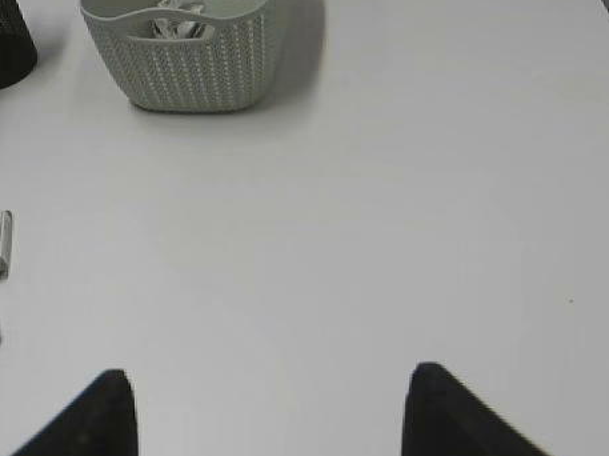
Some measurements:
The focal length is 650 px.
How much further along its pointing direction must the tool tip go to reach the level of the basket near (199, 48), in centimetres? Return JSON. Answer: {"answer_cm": 40}
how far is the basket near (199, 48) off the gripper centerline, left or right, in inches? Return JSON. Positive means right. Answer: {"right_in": -2}
